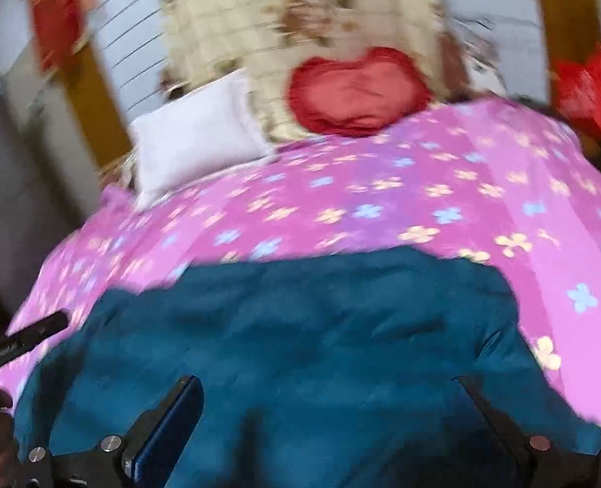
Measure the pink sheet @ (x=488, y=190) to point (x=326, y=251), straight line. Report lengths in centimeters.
27.5 centimetres
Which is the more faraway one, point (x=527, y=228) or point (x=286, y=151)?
point (x=286, y=151)
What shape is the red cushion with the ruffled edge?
Roughly heart-shaped
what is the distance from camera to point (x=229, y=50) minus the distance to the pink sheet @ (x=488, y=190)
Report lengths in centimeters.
47.6 centimetres
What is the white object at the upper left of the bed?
It is a white pillow.
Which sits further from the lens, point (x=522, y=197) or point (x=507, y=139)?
point (x=507, y=139)
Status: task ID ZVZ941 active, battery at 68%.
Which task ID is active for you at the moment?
The active task ID is ZVZ941.
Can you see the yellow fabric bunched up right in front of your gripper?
The fabric in front of my gripper is dark teal, not yellow.
